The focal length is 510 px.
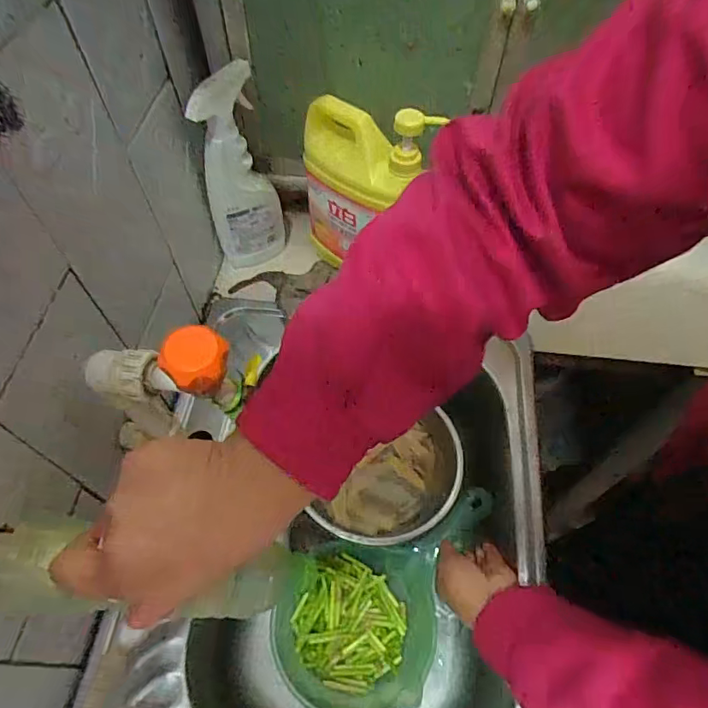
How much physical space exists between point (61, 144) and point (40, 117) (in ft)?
0.086

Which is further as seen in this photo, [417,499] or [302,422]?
[417,499]

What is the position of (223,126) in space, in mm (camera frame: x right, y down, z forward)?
(-137, -239, 532)

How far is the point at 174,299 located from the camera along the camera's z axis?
565 mm

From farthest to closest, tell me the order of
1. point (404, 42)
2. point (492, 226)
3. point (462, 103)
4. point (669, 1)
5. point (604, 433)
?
point (604, 433) → point (462, 103) → point (404, 42) → point (492, 226) → point (669, 1)

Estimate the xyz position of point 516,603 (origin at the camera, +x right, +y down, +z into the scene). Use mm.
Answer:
(131, 201, 407)

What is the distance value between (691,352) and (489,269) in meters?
0.486

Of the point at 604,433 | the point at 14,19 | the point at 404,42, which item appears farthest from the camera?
the point at 604,433

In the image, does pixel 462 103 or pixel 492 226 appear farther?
pixel 462 103

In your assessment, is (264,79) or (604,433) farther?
(604,433)

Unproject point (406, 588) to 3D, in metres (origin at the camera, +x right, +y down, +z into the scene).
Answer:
(0.062, 0.277, 0.597)

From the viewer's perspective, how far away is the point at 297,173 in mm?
656

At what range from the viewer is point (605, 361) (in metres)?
0.646

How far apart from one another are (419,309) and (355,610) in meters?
0.429

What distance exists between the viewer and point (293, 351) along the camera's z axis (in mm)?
274

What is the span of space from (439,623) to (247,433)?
473 millimetres

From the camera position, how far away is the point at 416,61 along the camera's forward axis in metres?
0.539

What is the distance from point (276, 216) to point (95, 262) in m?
0.277

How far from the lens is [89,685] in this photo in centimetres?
39.6

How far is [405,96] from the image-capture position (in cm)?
57.6

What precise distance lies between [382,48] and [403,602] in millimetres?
615

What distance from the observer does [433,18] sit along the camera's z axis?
49.7cm

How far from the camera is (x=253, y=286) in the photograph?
677mm
